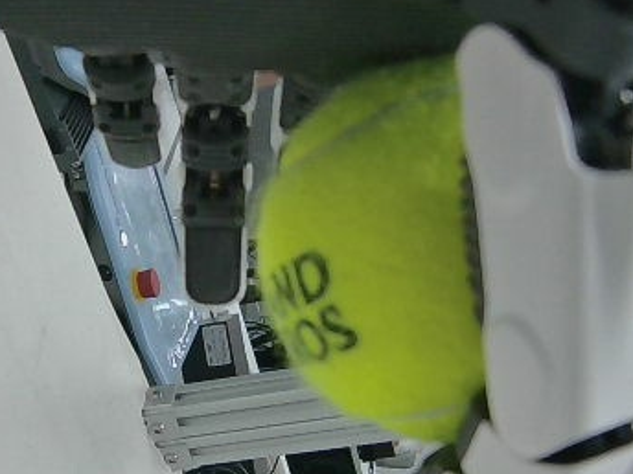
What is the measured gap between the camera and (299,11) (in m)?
0.09

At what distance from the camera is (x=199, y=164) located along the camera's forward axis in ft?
0.68

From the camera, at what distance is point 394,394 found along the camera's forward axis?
107 mm

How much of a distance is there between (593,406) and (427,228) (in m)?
0.03

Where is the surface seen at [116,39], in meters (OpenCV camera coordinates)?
(-0.022, -0.022, 0.092)

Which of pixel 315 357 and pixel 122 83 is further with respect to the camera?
pixel 122 83

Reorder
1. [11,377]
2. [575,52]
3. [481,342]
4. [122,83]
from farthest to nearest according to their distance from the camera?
[11,377] > [122,83] > [481,342] > [575,52]

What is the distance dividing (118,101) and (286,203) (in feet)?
0.30

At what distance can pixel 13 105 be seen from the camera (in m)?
0.50

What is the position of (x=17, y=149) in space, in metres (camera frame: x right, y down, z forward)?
(-0.177, -0.052, 0.493)

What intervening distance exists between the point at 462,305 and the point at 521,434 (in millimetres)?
16

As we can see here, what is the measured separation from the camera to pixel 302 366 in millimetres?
114

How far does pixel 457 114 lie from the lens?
0.307 ft

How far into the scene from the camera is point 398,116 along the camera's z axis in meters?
0.10

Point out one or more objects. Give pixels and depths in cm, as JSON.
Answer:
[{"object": "ball", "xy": [372, 250], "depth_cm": 10.1}]

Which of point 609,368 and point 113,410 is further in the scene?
point 113,410

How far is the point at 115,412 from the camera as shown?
58.6cm

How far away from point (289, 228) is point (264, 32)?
0.03m
